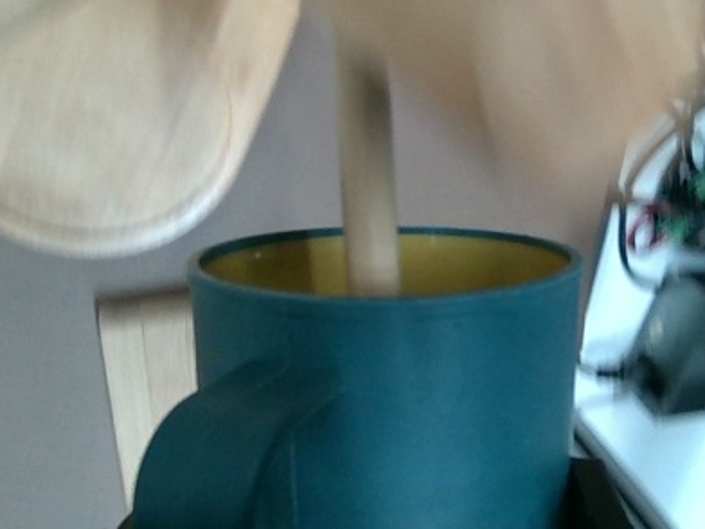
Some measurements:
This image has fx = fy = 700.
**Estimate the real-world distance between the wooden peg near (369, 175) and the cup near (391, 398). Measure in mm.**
Roughly 40 mm.

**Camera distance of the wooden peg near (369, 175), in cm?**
Roughly 12.3 cm.

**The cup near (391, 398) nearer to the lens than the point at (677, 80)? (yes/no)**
No.

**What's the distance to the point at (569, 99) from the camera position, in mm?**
Roughly 59 mm.

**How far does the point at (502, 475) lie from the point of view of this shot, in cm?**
Roughly 11.7 cm.

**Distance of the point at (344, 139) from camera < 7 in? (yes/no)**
Yes.

